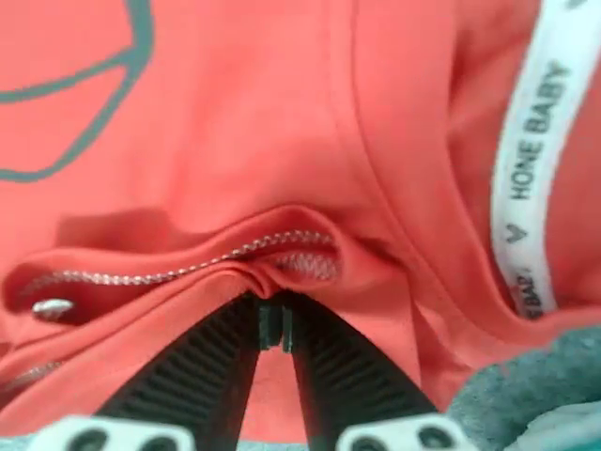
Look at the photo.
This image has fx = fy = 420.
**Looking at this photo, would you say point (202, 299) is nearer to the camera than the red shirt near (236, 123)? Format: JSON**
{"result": false}

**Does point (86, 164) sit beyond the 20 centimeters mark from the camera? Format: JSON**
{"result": false}

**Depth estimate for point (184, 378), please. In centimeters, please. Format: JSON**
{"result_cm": 9}

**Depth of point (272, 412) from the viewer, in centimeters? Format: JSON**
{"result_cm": 14}

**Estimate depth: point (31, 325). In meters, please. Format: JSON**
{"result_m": 0.13}

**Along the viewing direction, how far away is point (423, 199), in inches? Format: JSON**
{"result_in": 4}

